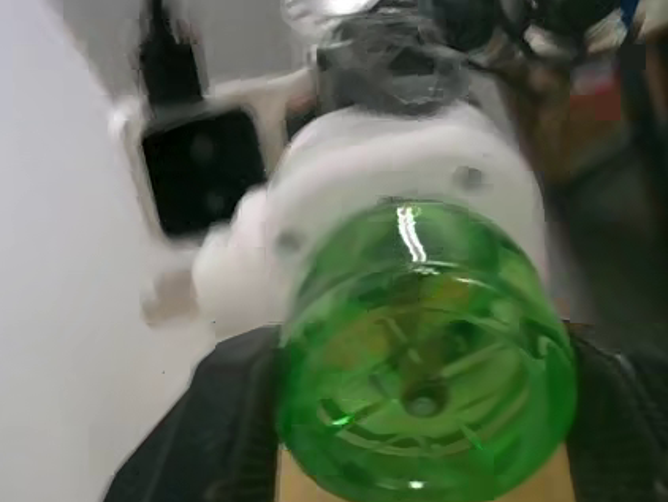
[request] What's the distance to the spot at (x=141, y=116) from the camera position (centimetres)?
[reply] 20.5 cm
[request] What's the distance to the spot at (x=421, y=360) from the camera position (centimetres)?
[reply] 8.2 cm
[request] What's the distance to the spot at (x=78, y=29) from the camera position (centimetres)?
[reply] 64.4 cm
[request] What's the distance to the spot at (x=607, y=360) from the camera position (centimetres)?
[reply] 7.4 cm
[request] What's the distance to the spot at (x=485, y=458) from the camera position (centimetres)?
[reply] 8.5 cm
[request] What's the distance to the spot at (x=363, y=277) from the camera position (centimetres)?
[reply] 8.4 cm
